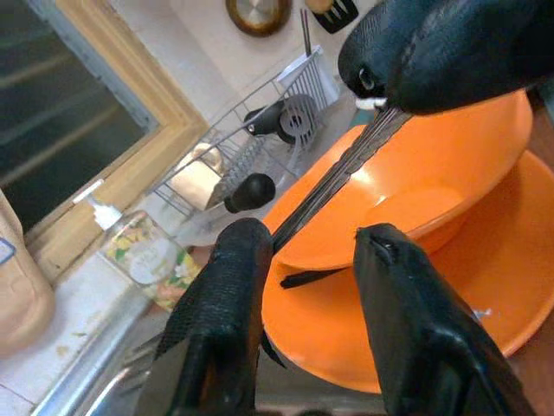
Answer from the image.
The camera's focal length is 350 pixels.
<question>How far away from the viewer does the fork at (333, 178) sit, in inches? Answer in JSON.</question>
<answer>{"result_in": 4.0}</answer>
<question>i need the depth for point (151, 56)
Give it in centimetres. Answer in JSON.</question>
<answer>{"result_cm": 73.7}</answer>
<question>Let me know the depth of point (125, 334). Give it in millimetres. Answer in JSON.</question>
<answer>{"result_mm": 466}</answer>
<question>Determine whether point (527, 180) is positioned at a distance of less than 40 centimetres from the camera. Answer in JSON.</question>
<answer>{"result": true}</answer>
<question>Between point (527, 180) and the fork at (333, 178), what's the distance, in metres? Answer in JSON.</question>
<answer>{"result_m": 0.185}</answer>
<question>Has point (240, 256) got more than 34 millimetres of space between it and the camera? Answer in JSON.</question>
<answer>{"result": true}</answer>
